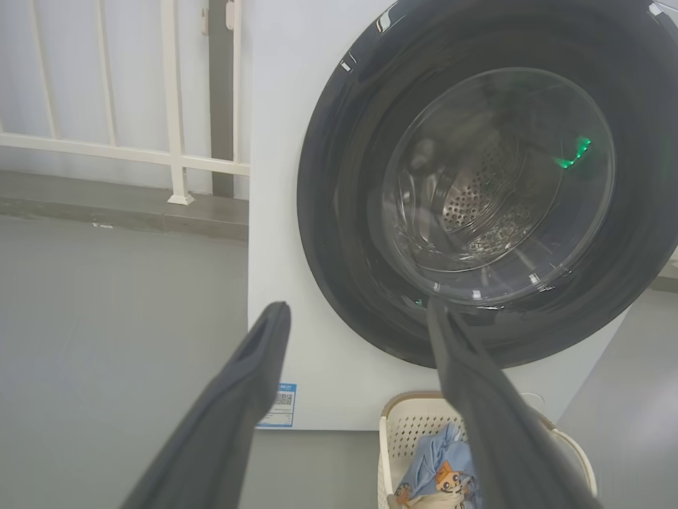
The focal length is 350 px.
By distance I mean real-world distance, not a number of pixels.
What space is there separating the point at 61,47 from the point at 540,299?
4.894ft

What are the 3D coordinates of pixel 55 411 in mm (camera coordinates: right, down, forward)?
(-489, 272, 608)

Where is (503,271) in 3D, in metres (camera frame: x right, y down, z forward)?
(0.250, 0.027, 0.504)

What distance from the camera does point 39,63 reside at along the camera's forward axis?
1119 millimetres

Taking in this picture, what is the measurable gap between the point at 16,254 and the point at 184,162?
0.567 meters

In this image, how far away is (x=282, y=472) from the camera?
554 millimetres

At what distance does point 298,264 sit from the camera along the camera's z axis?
1.484 feet

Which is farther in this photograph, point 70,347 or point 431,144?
point 70,347

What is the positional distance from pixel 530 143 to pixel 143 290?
96.6 cm

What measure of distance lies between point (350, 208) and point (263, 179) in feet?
0.343

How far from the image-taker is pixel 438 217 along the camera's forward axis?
0.476 meters

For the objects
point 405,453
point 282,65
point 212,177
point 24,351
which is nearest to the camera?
point 282,65

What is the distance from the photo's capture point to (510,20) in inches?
12.47

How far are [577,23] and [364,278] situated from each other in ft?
1.130

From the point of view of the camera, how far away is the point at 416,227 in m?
0.474

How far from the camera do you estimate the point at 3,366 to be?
26.87 inches

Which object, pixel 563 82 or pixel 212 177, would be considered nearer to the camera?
pixel 563 82

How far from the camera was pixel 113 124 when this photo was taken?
1.235 metres

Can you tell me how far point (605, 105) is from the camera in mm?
361

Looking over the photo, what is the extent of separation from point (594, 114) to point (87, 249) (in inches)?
51.57

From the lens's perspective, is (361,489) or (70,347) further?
(70,347)

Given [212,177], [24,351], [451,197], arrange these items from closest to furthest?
1. [451,197]
2. [24,351]
3. [212,177]

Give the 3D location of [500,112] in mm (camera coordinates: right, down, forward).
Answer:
(189, -166, 395)
